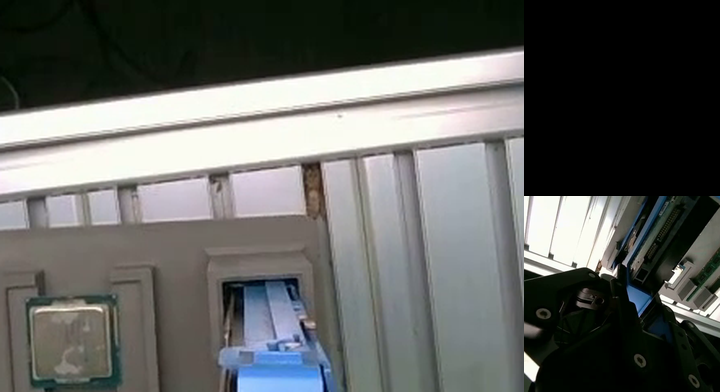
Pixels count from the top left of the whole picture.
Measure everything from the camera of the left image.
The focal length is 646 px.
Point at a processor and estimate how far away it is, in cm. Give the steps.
Pixel: (72, 343)
Endpoints: (28, 344), (118, 340)
Apparent size = sqrt((118 - 28)^2 + (344 - 340)^2) = 90 px
True size: about 3.6 cm
Depth = focal length * true size / apparent size = 646 * 3.6 / 90 = 25.8 cm
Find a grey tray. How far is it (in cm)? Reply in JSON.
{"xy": [142, 266], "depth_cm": 27.1}
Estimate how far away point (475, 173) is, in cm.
27.8
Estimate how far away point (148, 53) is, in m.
1.108
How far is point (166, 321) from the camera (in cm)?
27.1
